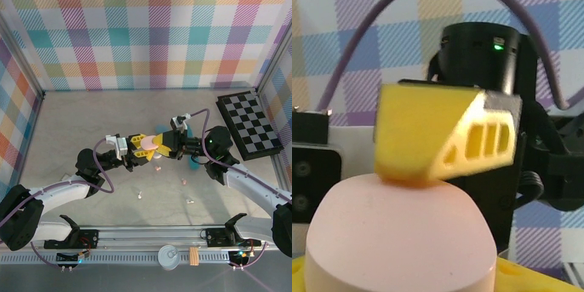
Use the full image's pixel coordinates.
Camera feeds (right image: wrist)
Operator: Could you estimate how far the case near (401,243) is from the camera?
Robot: 6.3cm
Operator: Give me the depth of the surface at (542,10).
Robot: 65.3cm
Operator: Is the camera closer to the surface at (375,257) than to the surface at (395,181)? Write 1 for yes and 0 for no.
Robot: 1
